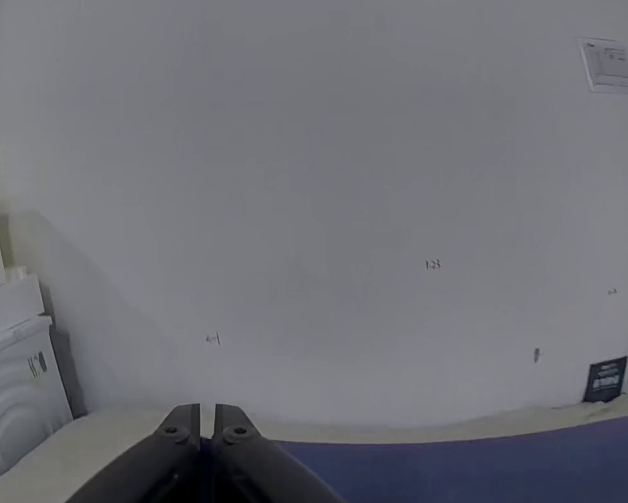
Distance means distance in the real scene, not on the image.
As the crow flies, the spot at pixel (x=40, y=154) to the spot at pixel (x=3, y=37) is 25 inches.
The scene depth at the spot at pixel (x=142, y=434) is 36 inches.
The distance from the camera to the spot at pixel (x=3, y=37) is 38 inches.
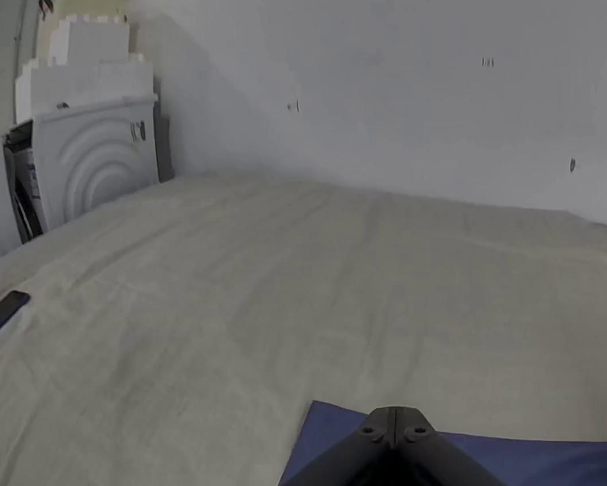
As the crow flies, the spot at pixel (x=486, y=465) to the spot at pixel (x=382, y=110) is 40 inches.
The scene depth at the spot at pixel (x=458, y=33) is 31 inches.
The distance from the camera to the spot at pixel (x=594, y=301) is 15 inches.
